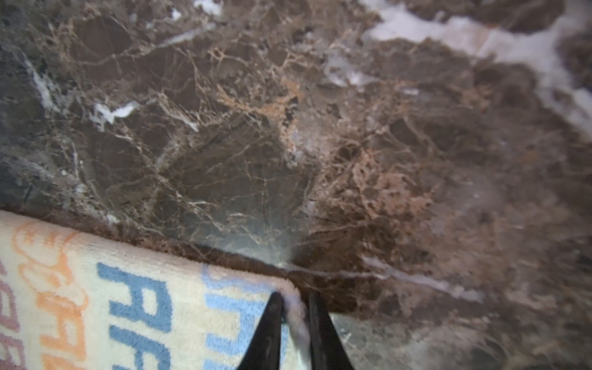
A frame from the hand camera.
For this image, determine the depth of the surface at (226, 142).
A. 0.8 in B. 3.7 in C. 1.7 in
B
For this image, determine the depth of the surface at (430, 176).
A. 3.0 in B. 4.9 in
A
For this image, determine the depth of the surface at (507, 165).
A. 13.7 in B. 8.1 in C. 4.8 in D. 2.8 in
D
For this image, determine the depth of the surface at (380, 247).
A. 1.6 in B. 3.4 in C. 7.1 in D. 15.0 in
B
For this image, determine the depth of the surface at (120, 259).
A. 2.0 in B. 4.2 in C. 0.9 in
B
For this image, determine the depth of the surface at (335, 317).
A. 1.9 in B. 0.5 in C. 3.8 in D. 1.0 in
C
